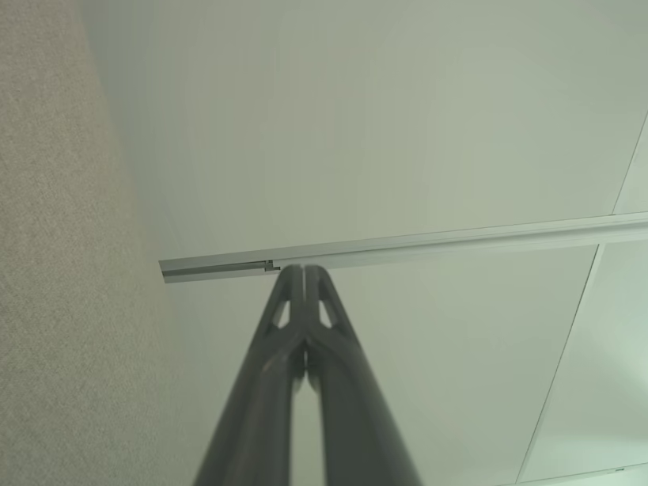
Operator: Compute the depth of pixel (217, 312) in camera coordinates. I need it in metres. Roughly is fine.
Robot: about 0.89 m
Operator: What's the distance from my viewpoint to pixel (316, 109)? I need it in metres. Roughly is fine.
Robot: about 0.68 m
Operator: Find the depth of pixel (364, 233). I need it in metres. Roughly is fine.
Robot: about 0.81 m
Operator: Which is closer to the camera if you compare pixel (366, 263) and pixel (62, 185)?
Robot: pixel (62, 185)
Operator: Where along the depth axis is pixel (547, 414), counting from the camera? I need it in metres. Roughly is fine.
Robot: about 1.17 m
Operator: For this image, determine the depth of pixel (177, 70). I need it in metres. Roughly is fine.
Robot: about 0.64 m
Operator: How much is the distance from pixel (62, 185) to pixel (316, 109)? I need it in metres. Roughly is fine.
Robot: about 0.49 m
